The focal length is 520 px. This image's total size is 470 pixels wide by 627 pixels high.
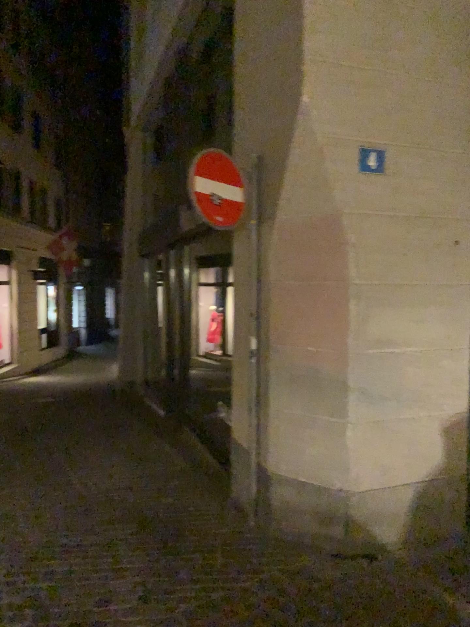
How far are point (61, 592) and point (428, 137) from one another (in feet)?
11.5

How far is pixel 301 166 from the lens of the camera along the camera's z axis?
325cm

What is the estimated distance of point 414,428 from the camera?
3.50 metres

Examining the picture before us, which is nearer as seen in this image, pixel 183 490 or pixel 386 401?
pixel 386 401

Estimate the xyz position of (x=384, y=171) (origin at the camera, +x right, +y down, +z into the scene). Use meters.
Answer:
(0.96, -0.86, 3.35)

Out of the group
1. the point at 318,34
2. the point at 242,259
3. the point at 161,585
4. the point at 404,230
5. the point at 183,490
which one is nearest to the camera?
the point at 161,585

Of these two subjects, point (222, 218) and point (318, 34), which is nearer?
point (318, 34)

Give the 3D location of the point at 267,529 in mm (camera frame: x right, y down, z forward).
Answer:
(226, 1534, 3617)

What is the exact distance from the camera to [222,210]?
356cm

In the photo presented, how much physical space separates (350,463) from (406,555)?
26.0 inches

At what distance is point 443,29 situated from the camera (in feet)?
11.4

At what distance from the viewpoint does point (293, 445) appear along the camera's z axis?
11.5ft

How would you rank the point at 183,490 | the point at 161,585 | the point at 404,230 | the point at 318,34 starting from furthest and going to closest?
the point at 183,490 → the point at 404,230 → the point at 318,34 → the point at 161,585

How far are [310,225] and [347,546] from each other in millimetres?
2074

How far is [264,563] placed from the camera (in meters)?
3.17

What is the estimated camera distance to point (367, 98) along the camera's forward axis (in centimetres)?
328

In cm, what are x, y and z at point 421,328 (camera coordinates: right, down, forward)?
(124, 14, 346)

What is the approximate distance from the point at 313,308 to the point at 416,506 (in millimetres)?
1548

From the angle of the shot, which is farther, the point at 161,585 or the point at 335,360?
the point at 335,360

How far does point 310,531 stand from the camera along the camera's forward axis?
11.4ft

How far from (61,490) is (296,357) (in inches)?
102

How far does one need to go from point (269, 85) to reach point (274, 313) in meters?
1.53

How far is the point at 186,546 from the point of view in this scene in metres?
3.41
